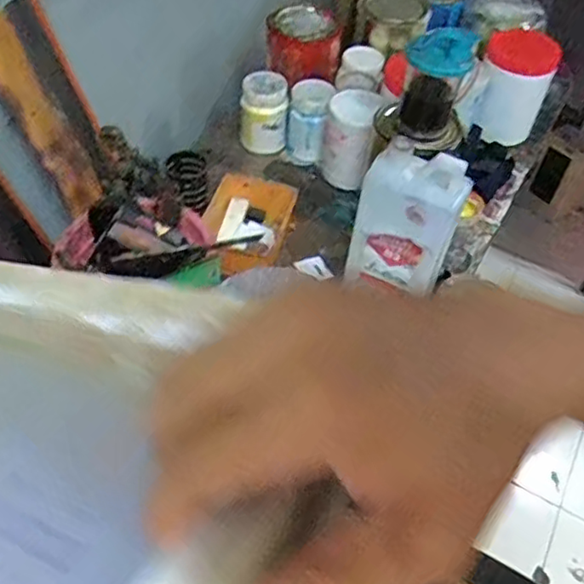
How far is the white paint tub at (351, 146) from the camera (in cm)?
85.1
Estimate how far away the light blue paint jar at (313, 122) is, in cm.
89.0
